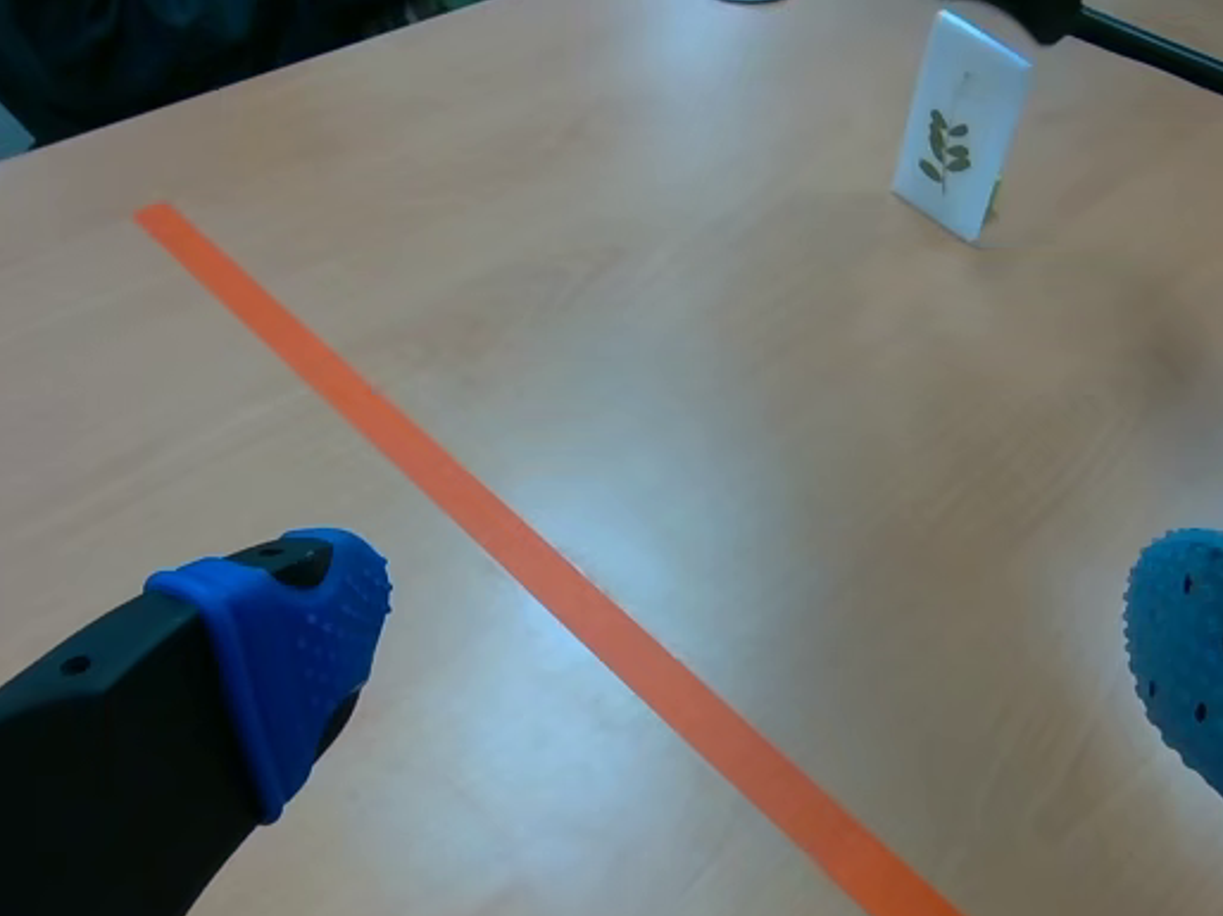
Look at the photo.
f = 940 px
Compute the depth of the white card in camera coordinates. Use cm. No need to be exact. 45
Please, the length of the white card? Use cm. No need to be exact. 9
